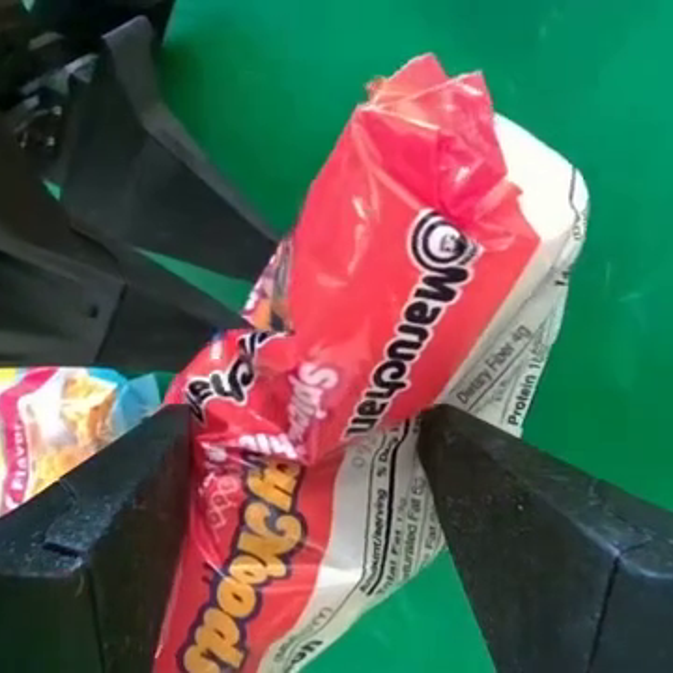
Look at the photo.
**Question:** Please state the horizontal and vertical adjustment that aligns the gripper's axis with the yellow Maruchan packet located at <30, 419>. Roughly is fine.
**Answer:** left by 10 cm / down by 5 cm

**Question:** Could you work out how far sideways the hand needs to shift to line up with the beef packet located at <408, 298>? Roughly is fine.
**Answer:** right by 1 cm

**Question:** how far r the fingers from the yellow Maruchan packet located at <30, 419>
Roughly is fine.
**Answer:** around 15 cm

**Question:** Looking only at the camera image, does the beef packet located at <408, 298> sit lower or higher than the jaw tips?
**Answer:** higher

